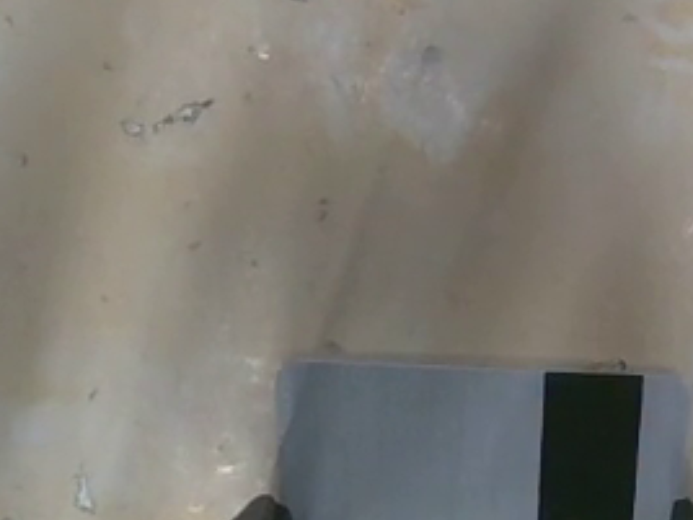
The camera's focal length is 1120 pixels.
the spot at pixel 567,433 distance from viewpoint ... 14.1 cm
Euclidean the spot at pixel 567,433–the spot at pixel 3,9 ... 8.5 cm
depth of the spot at pixel 567,265 ... 13.9 cm
